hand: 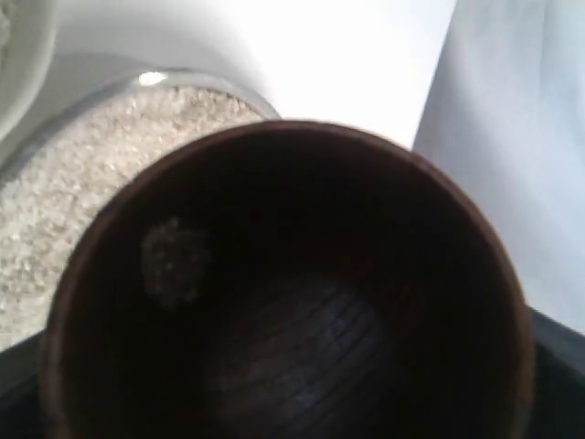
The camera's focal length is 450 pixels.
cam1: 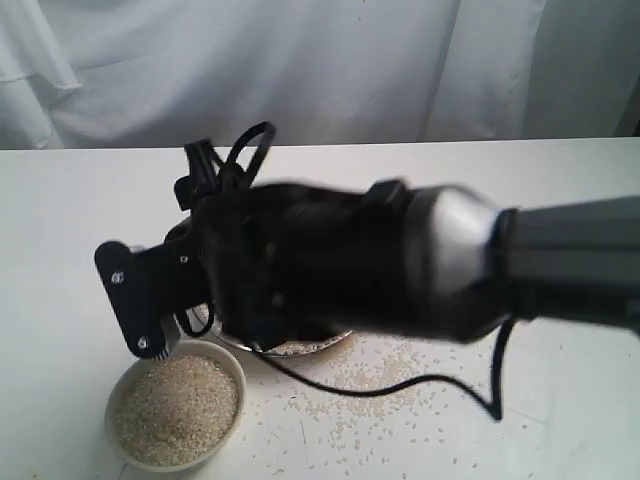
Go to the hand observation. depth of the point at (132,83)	8.2 inches
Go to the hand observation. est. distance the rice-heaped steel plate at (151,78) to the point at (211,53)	2.9 inches
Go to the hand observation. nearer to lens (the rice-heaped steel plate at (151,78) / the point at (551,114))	the rice-heaped steel plate at (151,78)
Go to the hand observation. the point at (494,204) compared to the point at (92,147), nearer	the point at (92,147)
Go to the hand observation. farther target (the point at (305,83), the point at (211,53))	the point at (305,83)
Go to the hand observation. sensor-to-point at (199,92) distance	9.4 inches
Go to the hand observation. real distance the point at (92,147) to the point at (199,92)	2.5 inches
